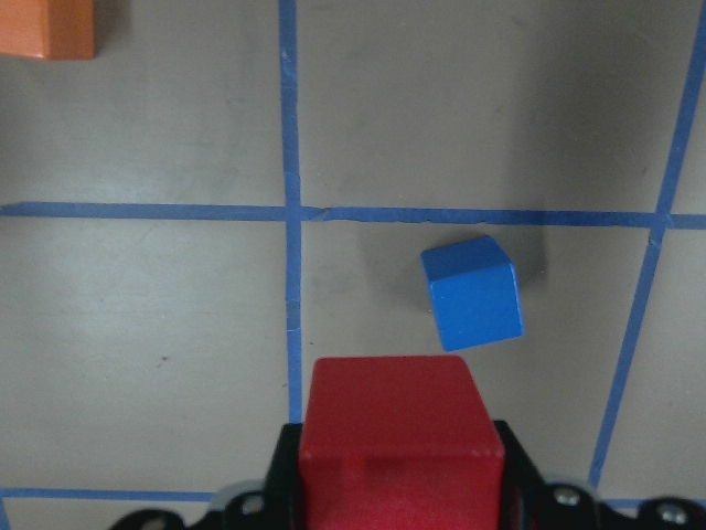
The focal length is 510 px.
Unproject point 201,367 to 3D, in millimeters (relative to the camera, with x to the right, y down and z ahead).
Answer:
(-111, 73, 370)

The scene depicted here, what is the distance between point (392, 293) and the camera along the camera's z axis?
13.70 inches

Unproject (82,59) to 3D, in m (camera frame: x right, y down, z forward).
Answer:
(-0.150, -0.114, 0.281)

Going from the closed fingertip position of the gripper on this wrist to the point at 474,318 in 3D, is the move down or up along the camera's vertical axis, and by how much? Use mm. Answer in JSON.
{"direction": "up", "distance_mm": 28}

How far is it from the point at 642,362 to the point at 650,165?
0.476 ft

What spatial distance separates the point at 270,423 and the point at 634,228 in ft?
0.952

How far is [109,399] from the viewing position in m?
0.380

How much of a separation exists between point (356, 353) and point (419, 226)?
0.338ft

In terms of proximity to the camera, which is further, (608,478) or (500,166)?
(608,478)

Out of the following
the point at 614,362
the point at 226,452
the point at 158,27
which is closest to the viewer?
the point at 158,27

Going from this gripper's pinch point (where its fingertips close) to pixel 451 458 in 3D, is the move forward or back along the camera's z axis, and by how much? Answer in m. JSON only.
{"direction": "back", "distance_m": 0.037}

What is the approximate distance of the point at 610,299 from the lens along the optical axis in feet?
1.149

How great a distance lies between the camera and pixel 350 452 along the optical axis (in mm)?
124

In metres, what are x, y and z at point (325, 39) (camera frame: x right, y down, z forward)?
(-0.016, -0.128, 0.289)

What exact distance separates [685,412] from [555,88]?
26.7 cm

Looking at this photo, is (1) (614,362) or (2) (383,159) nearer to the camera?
(2) (383,159)

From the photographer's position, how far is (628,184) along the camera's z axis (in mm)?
320

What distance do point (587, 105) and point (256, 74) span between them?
195 mm

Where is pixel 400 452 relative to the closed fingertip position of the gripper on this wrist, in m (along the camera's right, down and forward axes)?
(-0.001, -0.013, -0.037)

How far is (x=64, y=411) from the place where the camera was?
38.4 centimetres

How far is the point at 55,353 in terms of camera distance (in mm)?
365

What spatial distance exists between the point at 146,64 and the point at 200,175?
6.8cm

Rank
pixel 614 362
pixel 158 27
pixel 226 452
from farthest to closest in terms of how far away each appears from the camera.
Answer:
1. pixel 226 452
2. pixel 614 362
3. pixel 158 27

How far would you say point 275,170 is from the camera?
1.040 feet

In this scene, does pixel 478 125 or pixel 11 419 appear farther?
pixel 11 419

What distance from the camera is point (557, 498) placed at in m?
0.109

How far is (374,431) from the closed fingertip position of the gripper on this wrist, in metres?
0.035
